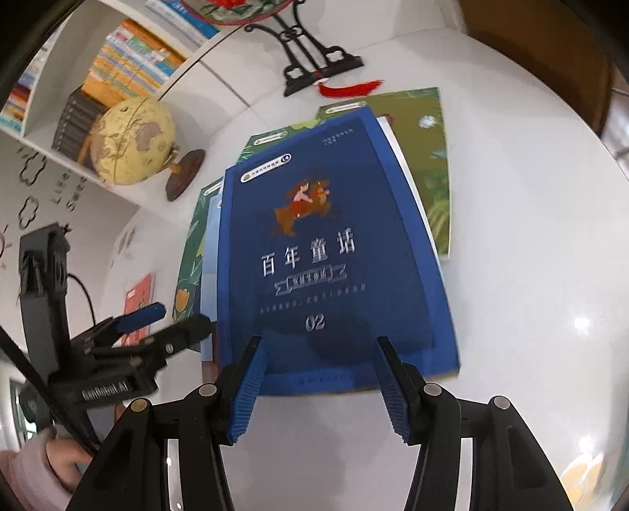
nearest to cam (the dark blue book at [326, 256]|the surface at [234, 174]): the dark blue book at [326, 256]
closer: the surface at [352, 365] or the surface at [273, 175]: the surface at [352, 365]
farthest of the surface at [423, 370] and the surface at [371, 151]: the surface at [371, 151]
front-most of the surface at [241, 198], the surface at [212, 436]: the surface at [212, 436]
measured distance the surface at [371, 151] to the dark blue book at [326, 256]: 9.0 cm
